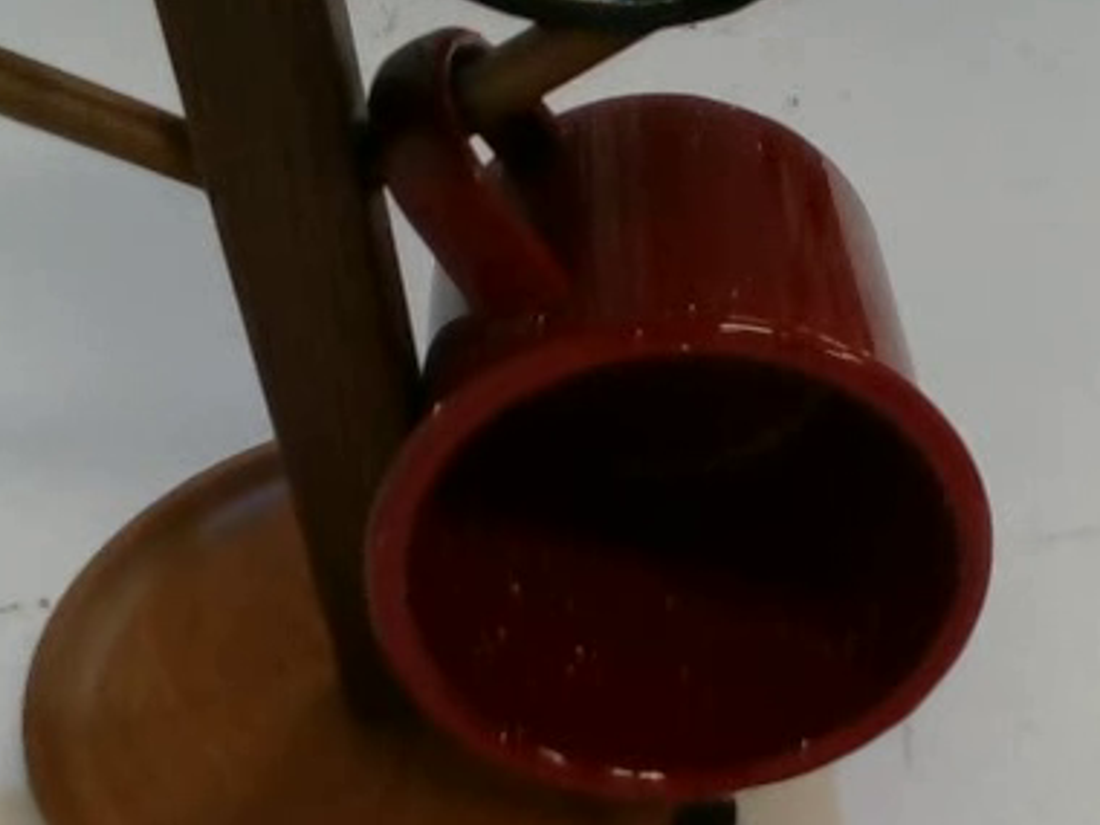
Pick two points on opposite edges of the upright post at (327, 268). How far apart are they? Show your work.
Real size ≈ 2.5 cm
Endpoints: (236, 292), (393, 252)
Apparent size = √((393 - 236)² + (292 - 252)²) = 162 px
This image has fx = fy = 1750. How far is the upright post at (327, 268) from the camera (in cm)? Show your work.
Depth = focal length × real size / apparent size = 1750 × 2.5 / 162 = 27.0 cm
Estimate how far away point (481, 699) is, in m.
0.30
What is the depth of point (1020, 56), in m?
0.56
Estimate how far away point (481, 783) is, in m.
0.34
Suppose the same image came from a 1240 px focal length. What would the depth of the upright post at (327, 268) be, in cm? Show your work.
Depth = focal length × real size / apparent size = 1240 × 2.5 / 162 = 19.1 cm
